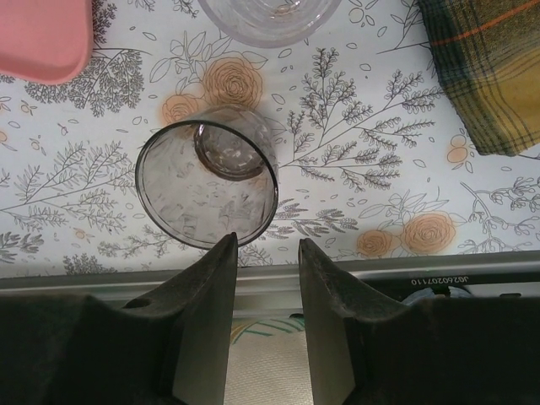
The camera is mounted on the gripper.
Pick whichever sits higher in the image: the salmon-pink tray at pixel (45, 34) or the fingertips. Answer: The salmon-pink tray at pixel (45, 34)
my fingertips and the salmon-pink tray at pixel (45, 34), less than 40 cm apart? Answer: Yes
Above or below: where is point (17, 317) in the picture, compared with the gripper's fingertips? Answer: Below
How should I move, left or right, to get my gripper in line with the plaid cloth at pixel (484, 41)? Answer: Right
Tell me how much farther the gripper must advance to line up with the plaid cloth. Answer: 8.6 cm
